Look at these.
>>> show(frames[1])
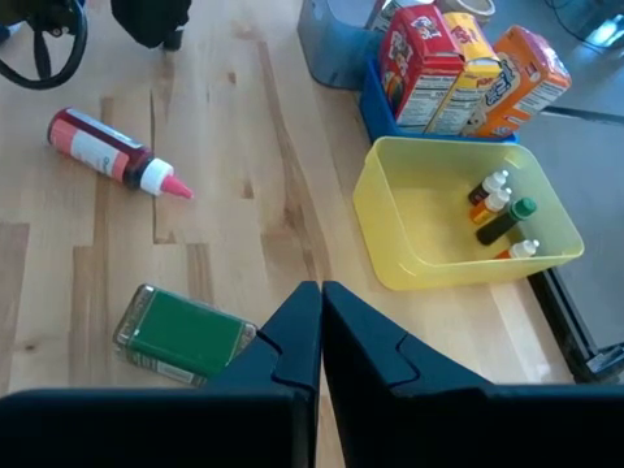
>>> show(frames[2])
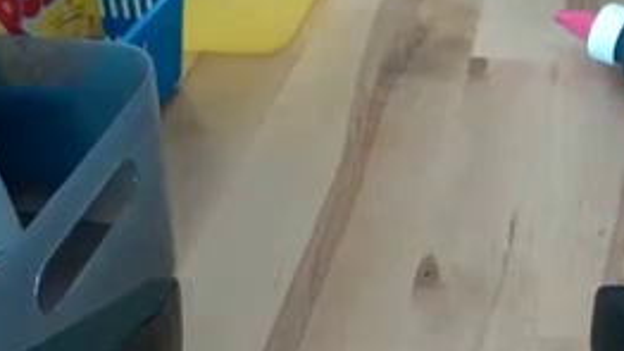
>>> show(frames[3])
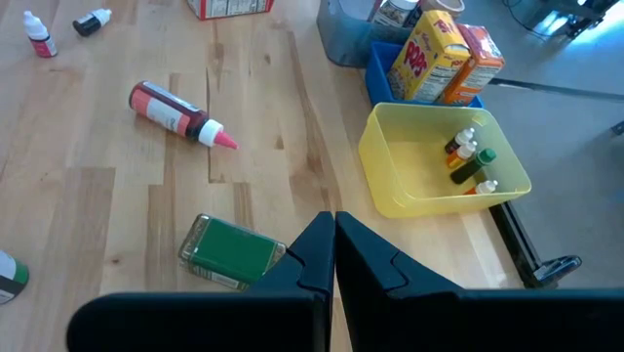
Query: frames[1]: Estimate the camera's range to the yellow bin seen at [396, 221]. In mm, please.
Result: 335 mm
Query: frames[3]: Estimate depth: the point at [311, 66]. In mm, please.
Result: 469 mm
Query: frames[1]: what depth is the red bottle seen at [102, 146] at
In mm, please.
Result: 314 mm
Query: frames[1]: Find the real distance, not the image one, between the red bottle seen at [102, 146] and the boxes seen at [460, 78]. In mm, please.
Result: 302 mm
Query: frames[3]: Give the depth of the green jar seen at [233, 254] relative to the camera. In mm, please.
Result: 261 mm
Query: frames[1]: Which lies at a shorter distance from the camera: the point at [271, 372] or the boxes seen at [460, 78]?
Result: the point at [271, 372]
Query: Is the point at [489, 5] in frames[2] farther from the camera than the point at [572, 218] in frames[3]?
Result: no
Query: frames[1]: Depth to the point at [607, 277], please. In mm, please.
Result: 1426 mm
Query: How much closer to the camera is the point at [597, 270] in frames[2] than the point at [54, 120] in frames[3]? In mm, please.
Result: 43 mm
